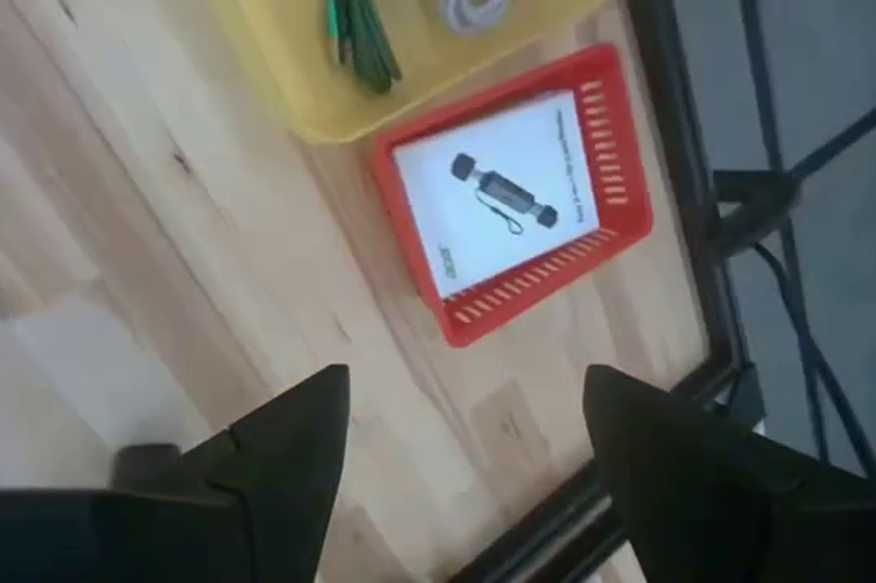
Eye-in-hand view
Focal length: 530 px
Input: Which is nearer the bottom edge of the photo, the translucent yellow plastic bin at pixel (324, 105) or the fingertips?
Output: The fingertips are nearer the bottom of the photo than the translucent yellow plastic bin at pixel (324, 105).
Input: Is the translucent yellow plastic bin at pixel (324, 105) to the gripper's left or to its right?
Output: Going by the photo, left.
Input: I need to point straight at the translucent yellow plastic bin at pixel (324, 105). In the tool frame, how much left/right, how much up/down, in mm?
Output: Shift 60 millimeters left and 50 millimeters up.
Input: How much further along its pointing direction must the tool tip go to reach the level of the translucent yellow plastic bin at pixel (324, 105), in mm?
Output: Close to 197 millimeters.
